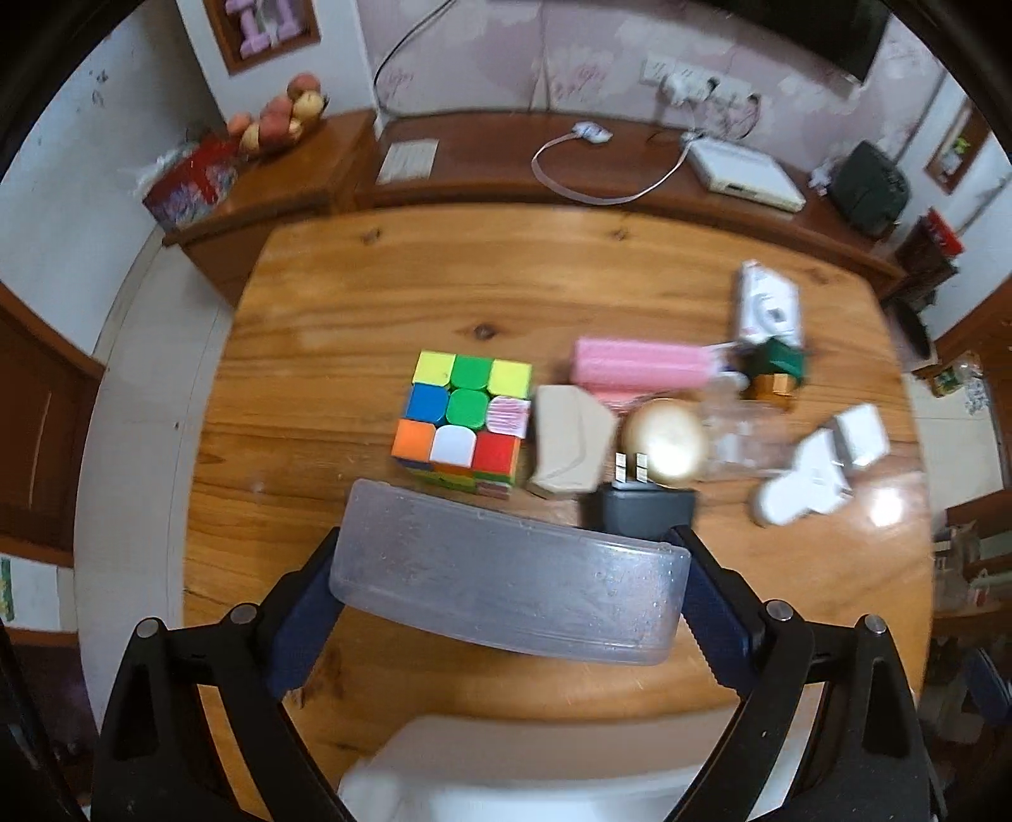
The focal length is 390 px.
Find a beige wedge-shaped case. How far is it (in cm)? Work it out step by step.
Position in the image: (570, 449)
Edges: (569, 498), (577, 386)
Span in the image = √((577 − 569)² + (498 − 386)²) = 112 px
Actual span ≈ 6.0 cm
Distance from the camera = focal length × actual span / span in the image = 390 × 6.0 / 112 = 20.9 cm
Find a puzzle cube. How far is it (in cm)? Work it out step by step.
Position in the image: (465, 421)
Edges: (404, 407), (525, 434)
Span in the image = √((525 − 404)² + (434 − 407)²) = 124 px
Actual span ≈ 5.5 cm
Distance from the camera = focal length × actual span / span in the image = 390 × 5.5 / 124 = 17.3 cm
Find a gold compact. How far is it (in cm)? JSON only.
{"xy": [668, 446], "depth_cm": 20.4}
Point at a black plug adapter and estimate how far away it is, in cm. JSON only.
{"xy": [642, 509], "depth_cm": 18.5}
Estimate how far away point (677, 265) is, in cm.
27.4
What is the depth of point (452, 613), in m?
0.084
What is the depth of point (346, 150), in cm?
61.3
